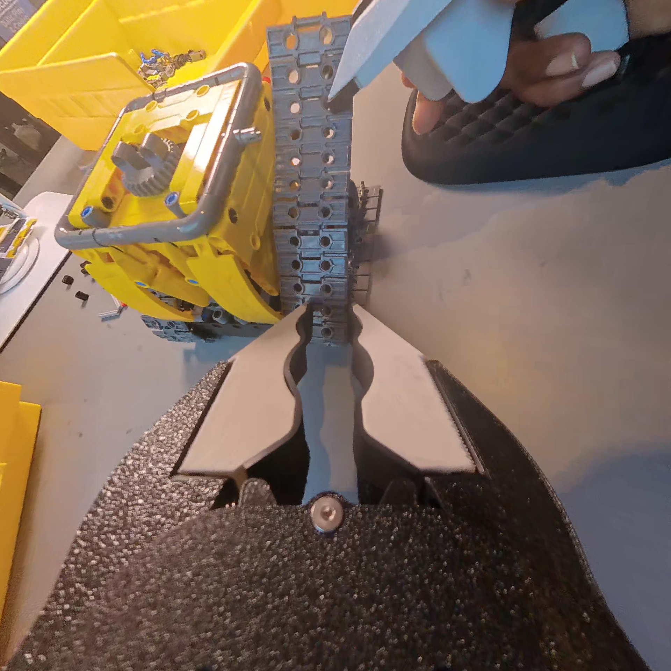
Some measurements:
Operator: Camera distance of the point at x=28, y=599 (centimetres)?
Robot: About 19.3 cm
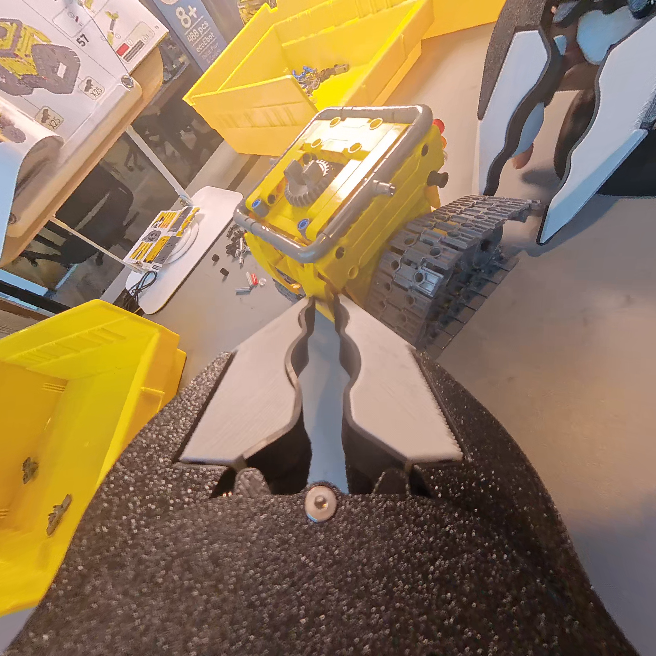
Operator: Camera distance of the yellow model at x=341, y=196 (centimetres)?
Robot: About 13.3 cm
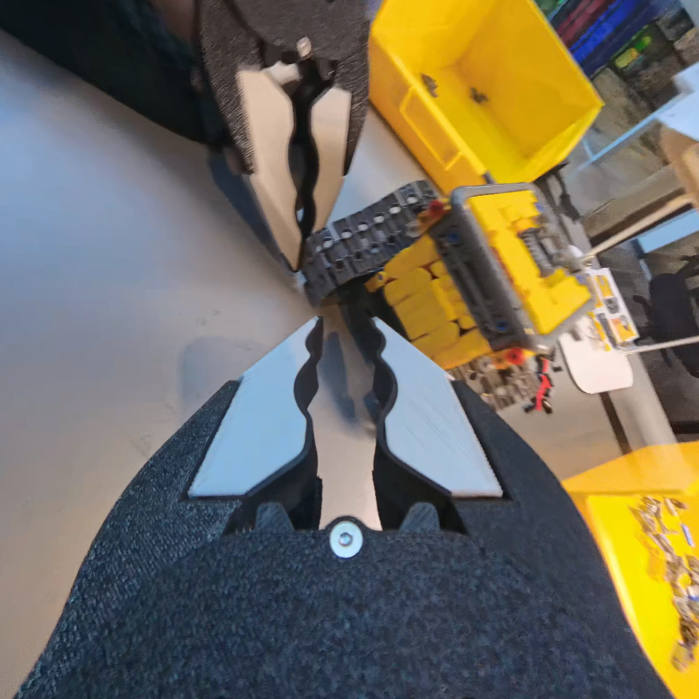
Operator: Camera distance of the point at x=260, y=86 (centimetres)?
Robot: About 13.9 cm
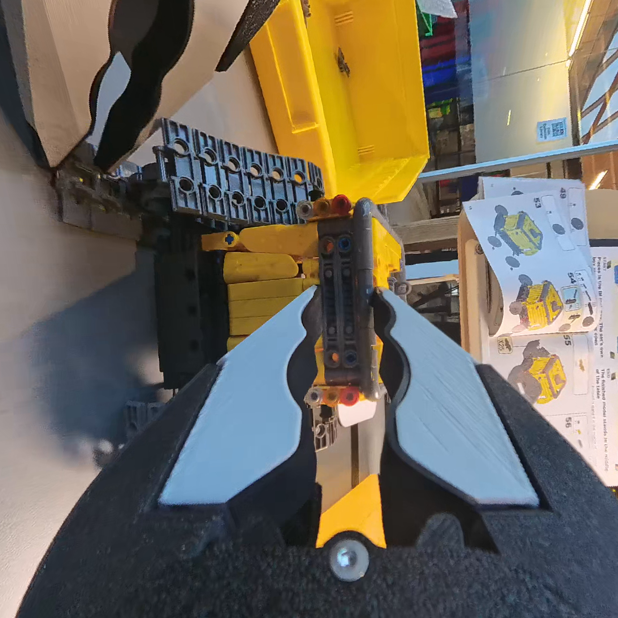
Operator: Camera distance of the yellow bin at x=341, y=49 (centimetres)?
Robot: About 47.3 cm
